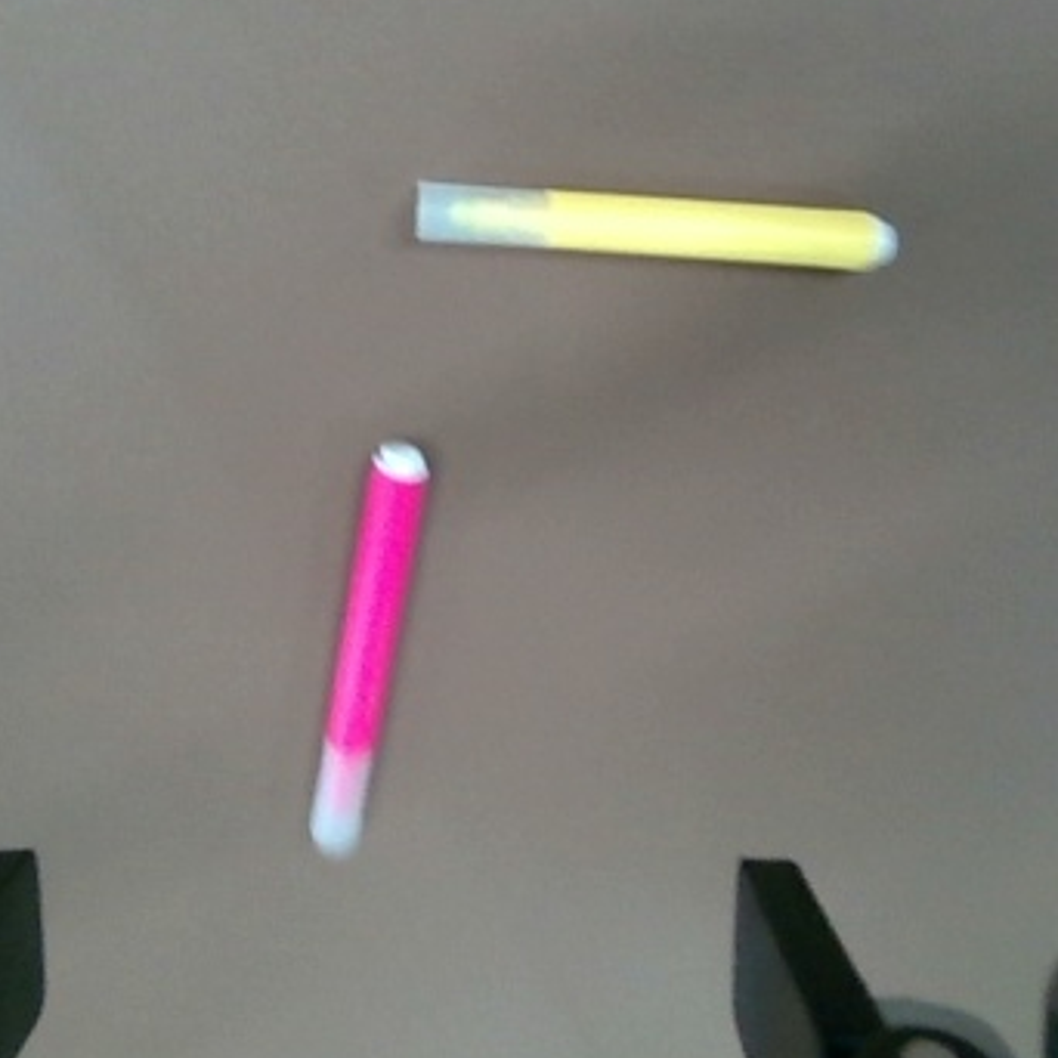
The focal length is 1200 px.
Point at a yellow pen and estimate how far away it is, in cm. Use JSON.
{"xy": [453, 211], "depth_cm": 32.1}
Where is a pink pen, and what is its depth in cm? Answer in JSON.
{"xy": [397, 477], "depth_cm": 34.3}
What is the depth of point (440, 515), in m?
0.355
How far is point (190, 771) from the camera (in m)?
0.375
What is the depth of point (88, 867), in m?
0.383
